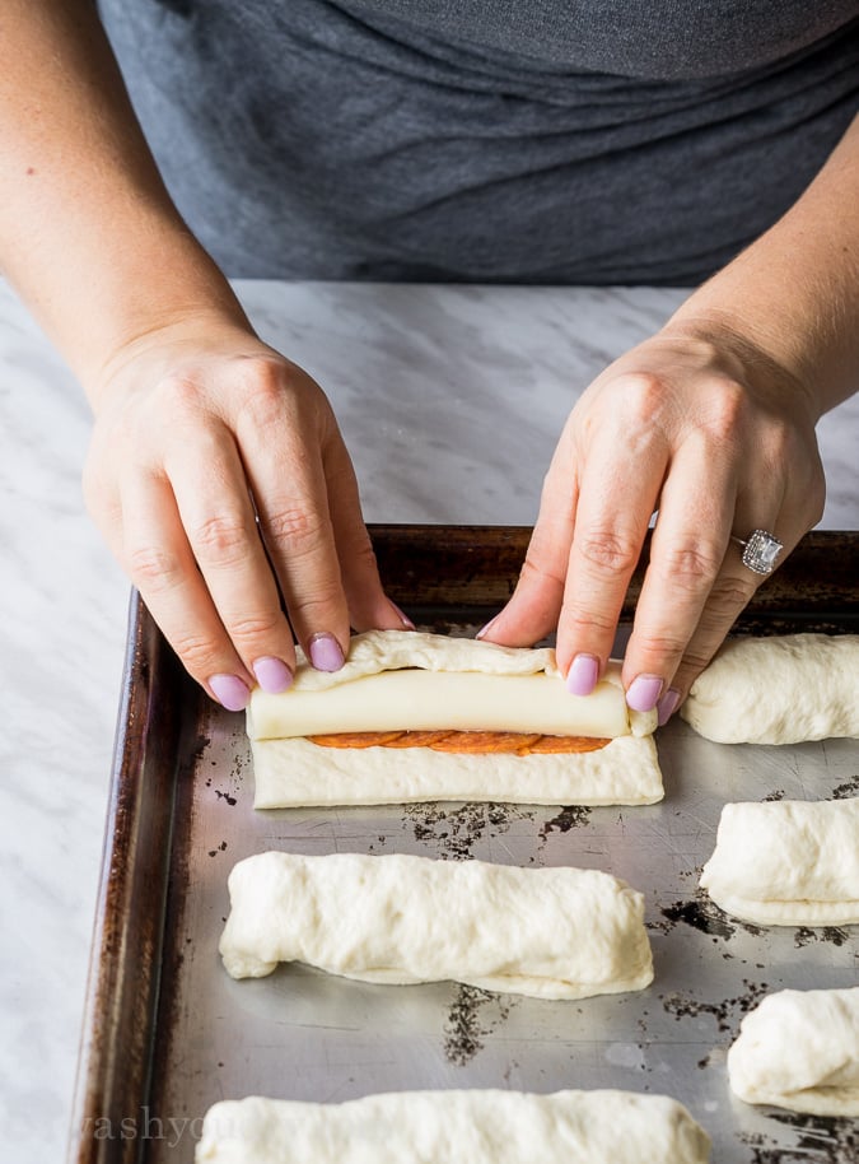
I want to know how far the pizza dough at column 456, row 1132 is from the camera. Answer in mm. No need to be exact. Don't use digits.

five hundred forty-two millimetres

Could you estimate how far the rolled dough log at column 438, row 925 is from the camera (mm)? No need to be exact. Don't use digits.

five hundred eighty-six millimetres

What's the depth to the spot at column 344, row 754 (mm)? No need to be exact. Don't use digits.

six hundred forty-eight millimetres

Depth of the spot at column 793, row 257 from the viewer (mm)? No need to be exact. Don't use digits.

six hundred eighty-three millimetres

